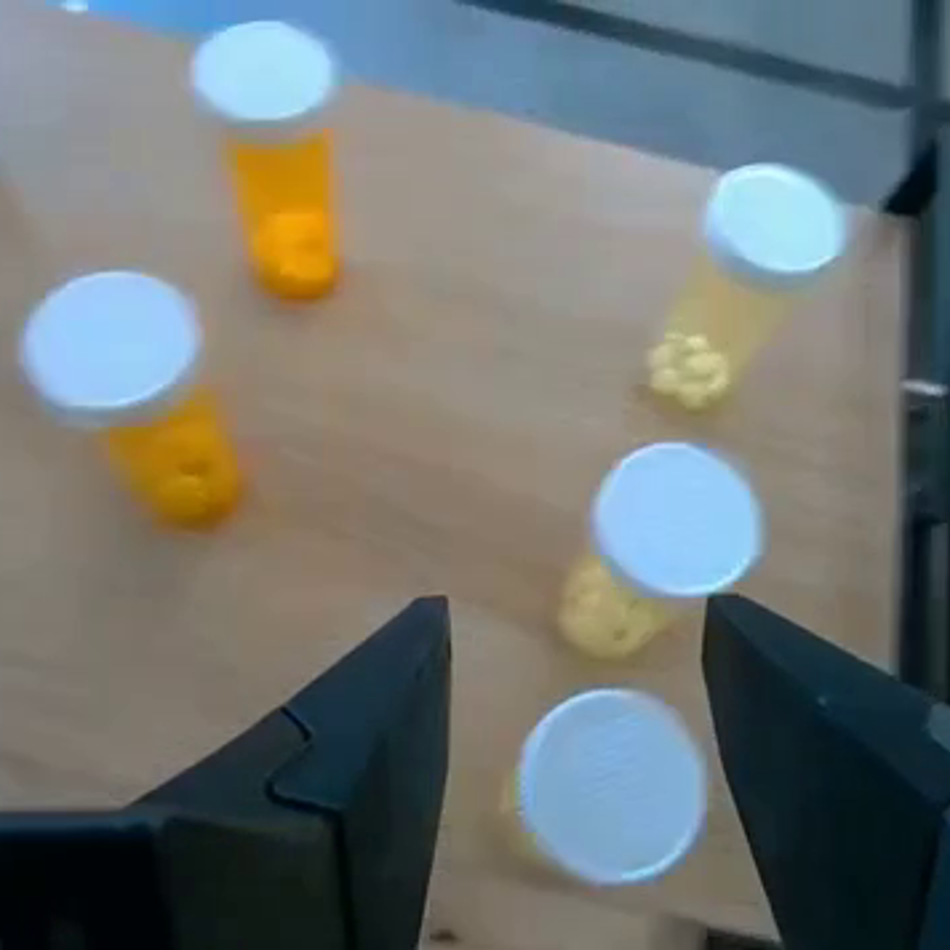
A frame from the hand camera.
**Question:** How far is the yellow bottle seen at [110, 342] laterally from where the fingertips are (centimetres)? No need to be exact. Answer in a sentence.
**Answer:** The side offset from the fingertips to the yellow bottle seen at [110, 342] works out to 8 cm left.

**Question:** In the direction the gripper is pointing, how far off is the yellow bottle seen at [110, 342] (centimetres)? No need to be exact. Answer in a sentence.
**Answer:** The axial distance from the jaws to the yellow bottle seen at [110, 342] is 4 cm.

**Question:** the white cap seen at [609, 764] less than 1 cm from the end effector fingertips
Write 1 for yes and 0 for no.
**Answer:** 0

